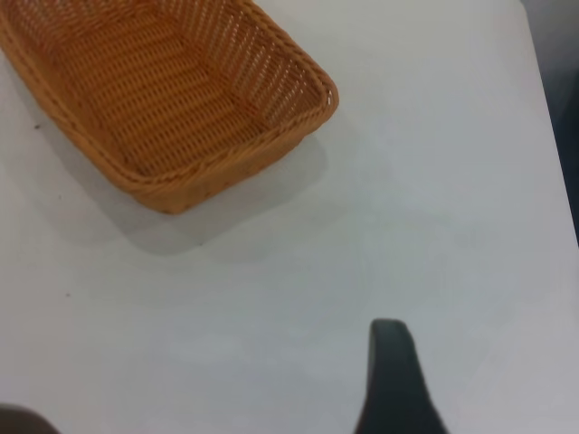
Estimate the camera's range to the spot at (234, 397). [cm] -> 41.2 centimetres, roughly.
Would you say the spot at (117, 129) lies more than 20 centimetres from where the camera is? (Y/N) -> Y
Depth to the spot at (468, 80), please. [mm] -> Roughly 617 millimetres from the viewpoint.
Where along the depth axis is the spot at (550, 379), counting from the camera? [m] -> About 0.450 metres.
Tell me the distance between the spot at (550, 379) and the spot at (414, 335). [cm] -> It's about 11.4 centimetres.
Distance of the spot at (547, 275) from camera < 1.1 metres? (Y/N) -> Y
